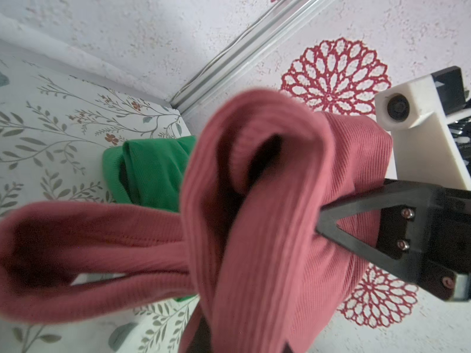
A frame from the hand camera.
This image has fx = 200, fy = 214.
* **forward distance from the gripper tips along the gripper's axis to the cloth at pixel column 145, row 164 (centimeters):** 11.4
* **shift to point the jaws at the cloth at pixel column 145, row 164 (centimeters; count right and down as positive):** [-8.9, -1.1]
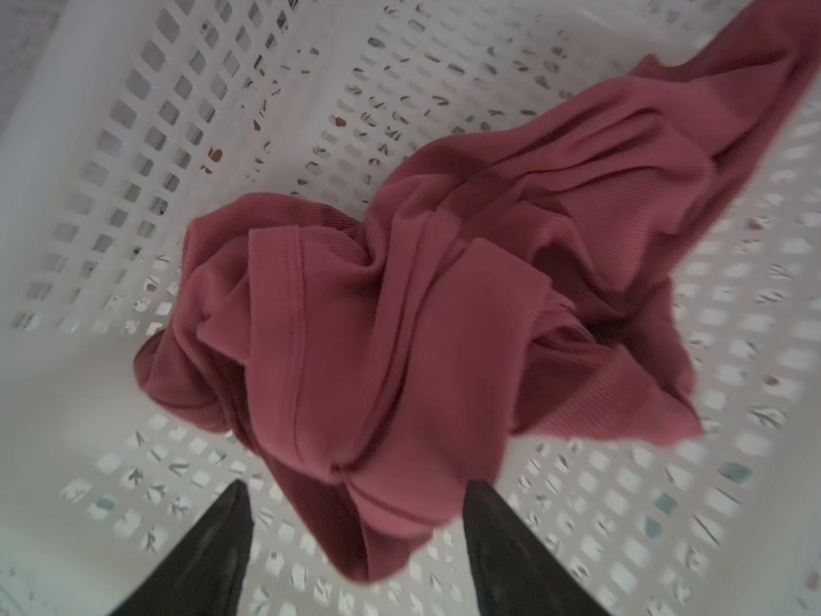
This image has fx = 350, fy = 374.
* **forward distance from the gripper tips along the gripper's axis to the cloth at pixel column 396, row 339 (centimeters):** 4.1
* **shift to point the jaws at the cloth at pixel column 396, row 339 (centimeters; use signs: + is right and down):** [1.1, -2.4]
